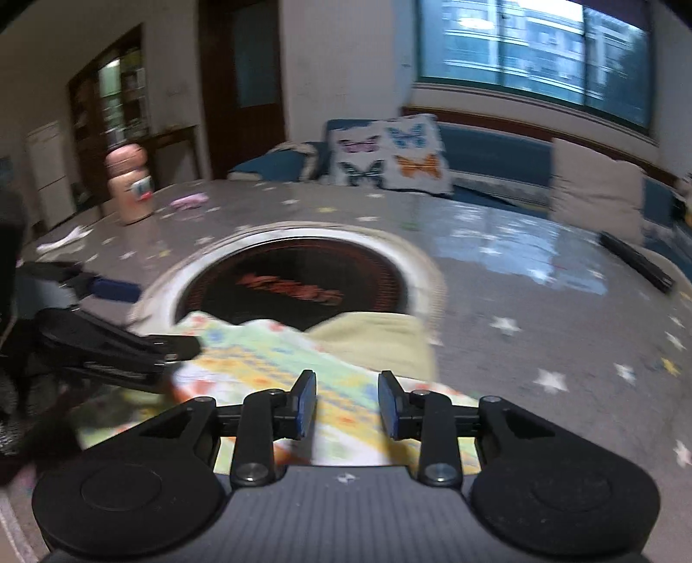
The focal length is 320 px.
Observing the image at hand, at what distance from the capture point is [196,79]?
82.03 inches

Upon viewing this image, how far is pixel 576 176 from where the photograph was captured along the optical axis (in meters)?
1.264

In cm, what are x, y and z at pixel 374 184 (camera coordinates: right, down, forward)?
(13.1, -56.6, 149.6)

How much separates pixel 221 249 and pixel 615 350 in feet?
1.503

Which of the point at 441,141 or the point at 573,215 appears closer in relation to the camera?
the point at 573,215

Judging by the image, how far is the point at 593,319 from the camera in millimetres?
249

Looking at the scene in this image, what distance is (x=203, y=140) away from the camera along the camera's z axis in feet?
7.995

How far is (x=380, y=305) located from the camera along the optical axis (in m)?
0.286

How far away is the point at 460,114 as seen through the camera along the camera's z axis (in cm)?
175.3

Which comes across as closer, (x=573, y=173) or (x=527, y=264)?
(x=527, y=264)

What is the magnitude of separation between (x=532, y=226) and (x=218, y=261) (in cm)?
46.1

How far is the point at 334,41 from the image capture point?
5.231ft

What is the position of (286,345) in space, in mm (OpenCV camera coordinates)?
(-41, 31, 209)

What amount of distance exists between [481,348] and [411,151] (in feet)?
4.968

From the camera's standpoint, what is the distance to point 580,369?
0.660ft

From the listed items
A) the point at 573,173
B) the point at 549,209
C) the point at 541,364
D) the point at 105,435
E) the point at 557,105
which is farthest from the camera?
the point at 557,105

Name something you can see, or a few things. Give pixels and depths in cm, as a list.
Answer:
- garment (277, 360): 19.8 cm

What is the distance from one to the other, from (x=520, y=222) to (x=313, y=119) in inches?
77.98
